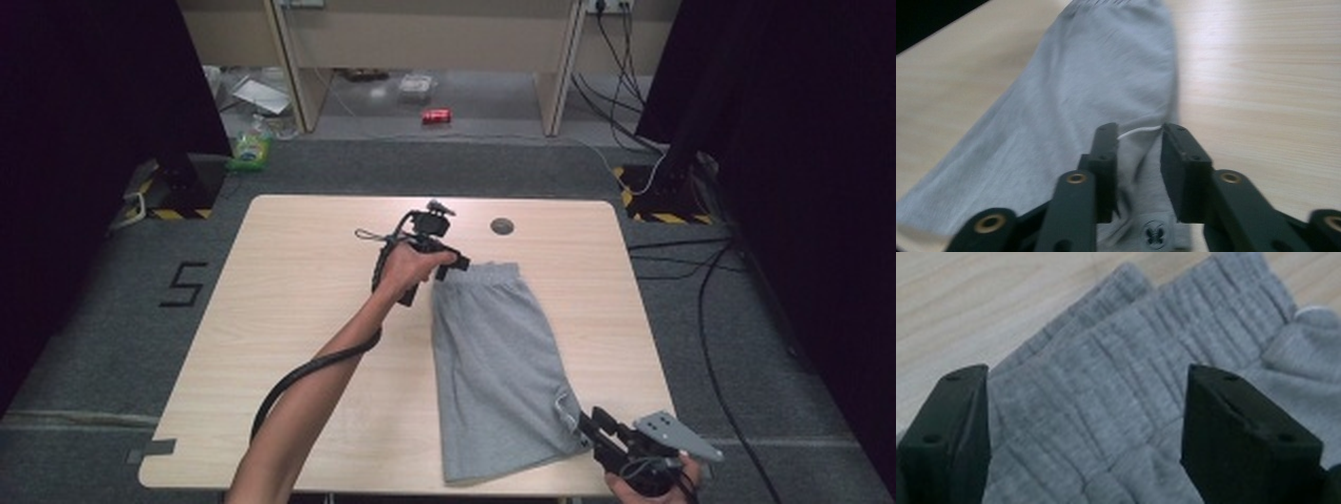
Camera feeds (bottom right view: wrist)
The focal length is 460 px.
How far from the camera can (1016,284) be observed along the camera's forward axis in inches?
7.53

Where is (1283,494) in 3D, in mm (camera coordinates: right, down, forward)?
(23, 17, 71)

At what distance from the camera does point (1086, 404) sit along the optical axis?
0.157m

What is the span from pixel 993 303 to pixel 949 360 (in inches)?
1.22

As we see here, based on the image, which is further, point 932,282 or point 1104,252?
point 1104,252

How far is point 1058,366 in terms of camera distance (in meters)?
0.158

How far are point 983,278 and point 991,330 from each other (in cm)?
2.4

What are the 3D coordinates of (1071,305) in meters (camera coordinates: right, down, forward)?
(-0.021, -0.032, 0.198)

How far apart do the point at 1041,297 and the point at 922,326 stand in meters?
0.052

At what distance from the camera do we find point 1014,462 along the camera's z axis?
14.0 centimetres

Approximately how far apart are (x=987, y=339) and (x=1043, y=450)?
0.061 metres

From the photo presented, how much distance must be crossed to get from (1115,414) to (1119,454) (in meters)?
0.014

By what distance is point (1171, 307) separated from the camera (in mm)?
182

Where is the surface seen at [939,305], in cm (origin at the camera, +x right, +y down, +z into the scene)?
(-7.3, -2.9, 17.6)

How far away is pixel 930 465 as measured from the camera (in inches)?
2.50

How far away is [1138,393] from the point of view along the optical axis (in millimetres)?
166

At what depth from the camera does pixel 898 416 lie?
158 millimetres

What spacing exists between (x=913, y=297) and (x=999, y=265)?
39 mm

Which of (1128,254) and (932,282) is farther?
(1128,254)

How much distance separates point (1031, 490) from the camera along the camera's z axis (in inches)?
5.41
